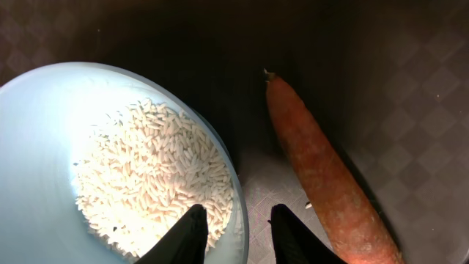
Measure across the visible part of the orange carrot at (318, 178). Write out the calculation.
True size ≈ 2.0 cm
Endpoints: (303, 187), (343, 164)
Apparent size = sqrt((343 - 303)^2 + (187 - 164)^2) = 46 px
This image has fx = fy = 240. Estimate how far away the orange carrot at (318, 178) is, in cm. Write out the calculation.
Depth = focal length * true size / apparent size = 240 * 2.0 / 46 = 10.4 cm
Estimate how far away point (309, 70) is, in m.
0.115
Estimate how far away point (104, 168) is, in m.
0.124
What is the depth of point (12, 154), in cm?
10.5
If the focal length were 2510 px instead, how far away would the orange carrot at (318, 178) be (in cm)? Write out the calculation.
Depth = focal length * true size / apparent size = 2510 * 2.0 / 46 = 109.1 cm
